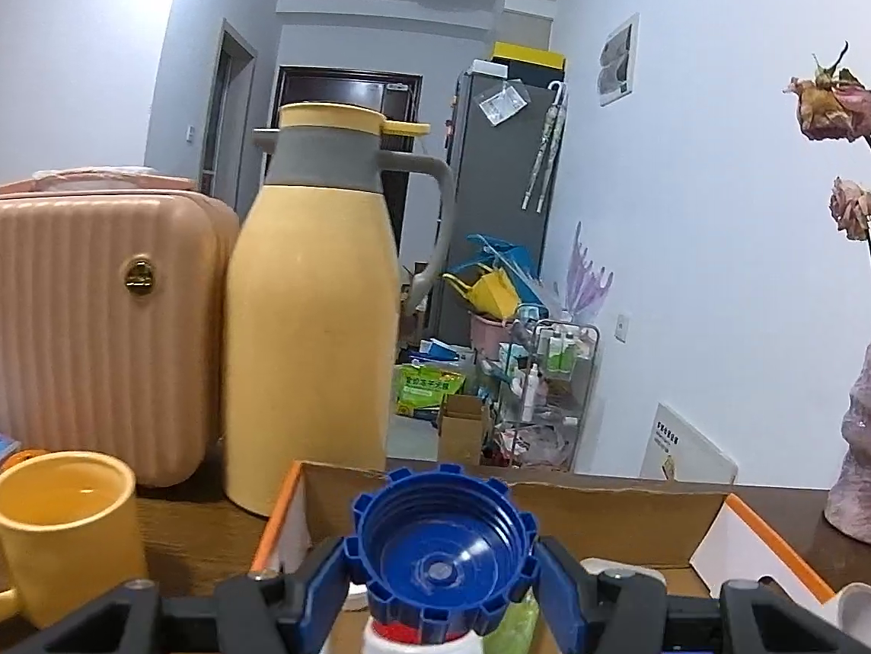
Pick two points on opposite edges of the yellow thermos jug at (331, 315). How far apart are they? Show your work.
True span ~ 13.3 cm
Endpoints: (226, 293), (397, 329)
Span in the image = sqrt((397 - 226)**2 + (329 - 293)**2) = 175 px
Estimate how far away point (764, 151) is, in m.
1.048
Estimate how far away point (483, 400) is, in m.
2.565
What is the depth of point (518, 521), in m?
0.153
